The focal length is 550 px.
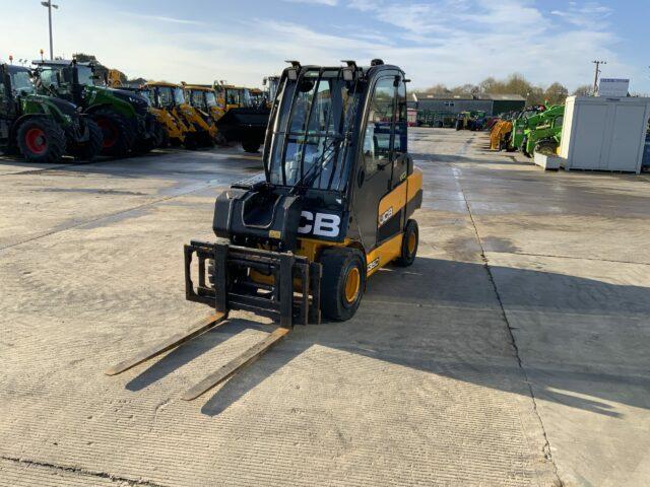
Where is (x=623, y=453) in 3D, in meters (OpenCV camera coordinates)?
(1.70, 1.20, 3.12)

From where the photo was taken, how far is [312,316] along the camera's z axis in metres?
4.48

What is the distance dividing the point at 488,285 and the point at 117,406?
13.4ft

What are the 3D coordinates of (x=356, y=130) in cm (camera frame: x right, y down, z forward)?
(28, -98, 473)

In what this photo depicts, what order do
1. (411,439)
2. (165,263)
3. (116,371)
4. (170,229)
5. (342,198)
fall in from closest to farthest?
(411,439) → (116,371) → (342,198) → (165,263) → (170,229)

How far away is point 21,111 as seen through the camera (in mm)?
16062

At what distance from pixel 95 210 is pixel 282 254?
6.14m

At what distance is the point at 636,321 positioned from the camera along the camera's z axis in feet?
16.8

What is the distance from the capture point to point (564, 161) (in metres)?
18.5

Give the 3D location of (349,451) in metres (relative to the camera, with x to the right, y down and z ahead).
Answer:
(0.14, 1.17, 3.06)

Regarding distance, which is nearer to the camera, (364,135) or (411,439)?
(411,439)

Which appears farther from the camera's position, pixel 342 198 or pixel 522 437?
pixel 342 198

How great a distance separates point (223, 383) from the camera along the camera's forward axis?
3.75m

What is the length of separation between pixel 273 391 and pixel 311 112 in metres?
2.58

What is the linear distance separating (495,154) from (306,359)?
865 inches

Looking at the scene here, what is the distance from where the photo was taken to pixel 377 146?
520cm

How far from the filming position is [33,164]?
606 inches

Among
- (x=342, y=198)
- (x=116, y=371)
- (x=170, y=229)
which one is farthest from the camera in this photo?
(x=170, y=229)

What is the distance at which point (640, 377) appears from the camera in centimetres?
400

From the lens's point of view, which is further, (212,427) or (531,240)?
(531,240)

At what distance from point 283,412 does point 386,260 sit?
9.13 feet

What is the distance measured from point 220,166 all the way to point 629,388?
14550 millimetres

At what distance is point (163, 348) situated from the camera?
407 cm
